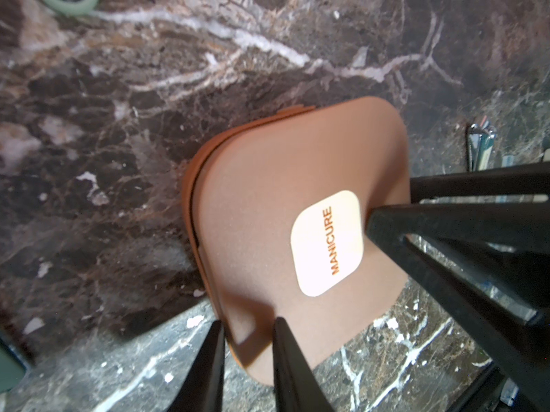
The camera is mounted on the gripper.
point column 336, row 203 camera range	10.3 cm
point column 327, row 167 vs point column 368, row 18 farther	Point column 368, row 18
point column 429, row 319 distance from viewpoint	22.6 cm
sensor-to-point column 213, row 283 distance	8.0 cm
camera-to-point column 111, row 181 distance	7.9 cm
